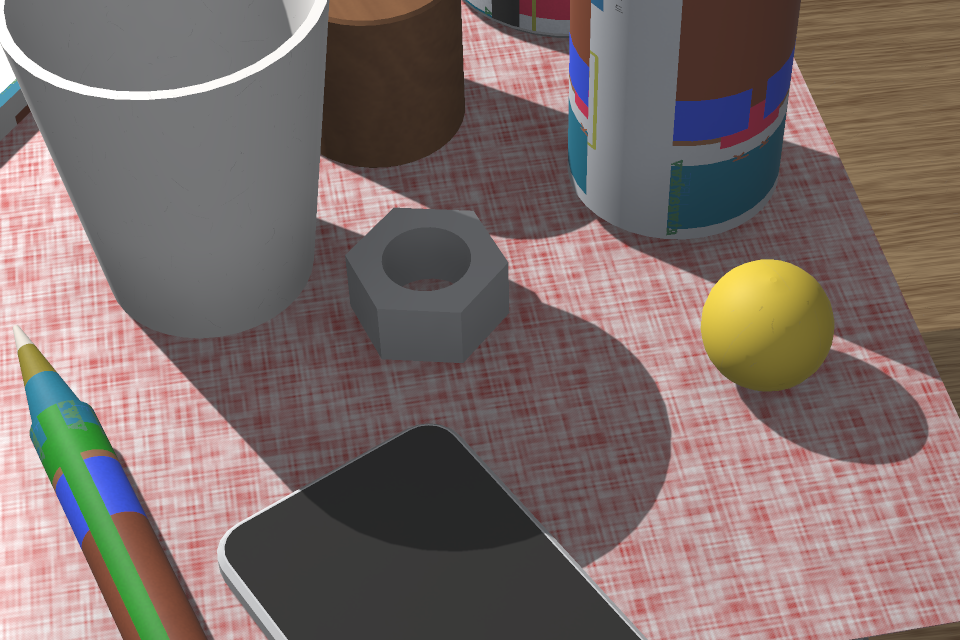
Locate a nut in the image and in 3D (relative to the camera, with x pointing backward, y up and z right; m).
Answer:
(421, 257), at (-0.526, 0.017, -0.016)

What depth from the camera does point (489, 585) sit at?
0.45 metres

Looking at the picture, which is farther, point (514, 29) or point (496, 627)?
point (514, 29)

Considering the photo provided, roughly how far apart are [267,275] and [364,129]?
0.218 ft

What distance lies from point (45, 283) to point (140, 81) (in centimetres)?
6.4

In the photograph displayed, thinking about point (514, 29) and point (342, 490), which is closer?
point (342, 490)

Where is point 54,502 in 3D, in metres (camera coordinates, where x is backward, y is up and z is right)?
(-0.482, -0.047, -0.109)

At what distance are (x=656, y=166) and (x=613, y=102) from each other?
2.2 cm

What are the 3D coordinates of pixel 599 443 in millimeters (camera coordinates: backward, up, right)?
(-491, -32, 31)

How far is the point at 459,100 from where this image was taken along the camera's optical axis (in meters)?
0.57

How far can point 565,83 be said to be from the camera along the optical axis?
1.932ft

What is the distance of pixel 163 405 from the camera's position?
1.652 ft

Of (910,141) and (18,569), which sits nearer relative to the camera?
(18,569)

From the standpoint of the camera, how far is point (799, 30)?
1737mm

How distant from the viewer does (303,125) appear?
0.48 metres

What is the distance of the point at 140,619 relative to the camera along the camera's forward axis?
43.8cm

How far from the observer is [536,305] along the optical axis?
525 millimetres

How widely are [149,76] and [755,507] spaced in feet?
0.67
